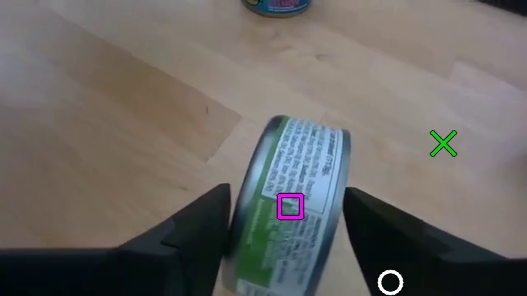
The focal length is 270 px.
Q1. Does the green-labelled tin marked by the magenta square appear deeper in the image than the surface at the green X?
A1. no

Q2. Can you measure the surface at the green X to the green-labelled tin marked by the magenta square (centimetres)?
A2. 17.8 centimeters

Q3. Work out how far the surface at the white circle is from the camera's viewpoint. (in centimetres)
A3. 7.5 centimeters

